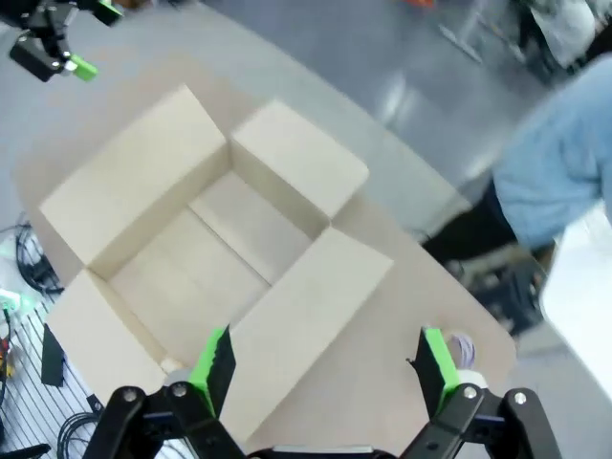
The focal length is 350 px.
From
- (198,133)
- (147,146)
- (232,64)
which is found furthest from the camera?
(232,64)

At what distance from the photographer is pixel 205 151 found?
1.939ft

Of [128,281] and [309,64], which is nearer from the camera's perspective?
[128,281]

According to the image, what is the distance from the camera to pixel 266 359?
46.7 cm

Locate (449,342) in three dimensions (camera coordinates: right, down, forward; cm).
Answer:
(28.6, 20.8, 61.9)

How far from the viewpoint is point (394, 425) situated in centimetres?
54.7

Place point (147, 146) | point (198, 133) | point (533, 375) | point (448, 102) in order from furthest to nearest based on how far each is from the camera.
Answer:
point (448, 102)
point (533, 375)
point (198, 133)
point (147, 146)

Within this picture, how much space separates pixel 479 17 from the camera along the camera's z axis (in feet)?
8.170

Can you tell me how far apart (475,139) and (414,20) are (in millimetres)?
1422

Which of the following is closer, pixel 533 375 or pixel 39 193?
pixel 39 193

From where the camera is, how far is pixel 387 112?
2.027 meters

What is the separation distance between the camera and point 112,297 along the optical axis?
511mm

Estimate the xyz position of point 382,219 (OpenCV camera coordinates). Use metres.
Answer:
(0.161, -0.041, 0.707)

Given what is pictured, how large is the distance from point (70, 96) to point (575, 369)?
3.738m

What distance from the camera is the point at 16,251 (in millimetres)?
647

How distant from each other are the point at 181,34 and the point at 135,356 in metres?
2.408

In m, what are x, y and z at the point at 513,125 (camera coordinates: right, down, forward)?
(1.612, -0.882, 2.224)

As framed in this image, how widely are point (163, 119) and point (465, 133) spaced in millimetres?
2100

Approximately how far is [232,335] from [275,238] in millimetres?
230

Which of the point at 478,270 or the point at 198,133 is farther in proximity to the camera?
the point at 478,270

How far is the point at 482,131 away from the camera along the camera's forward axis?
212.1cm

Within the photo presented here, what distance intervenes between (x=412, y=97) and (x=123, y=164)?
2.098 metres

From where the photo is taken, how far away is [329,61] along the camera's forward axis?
213.4 cm
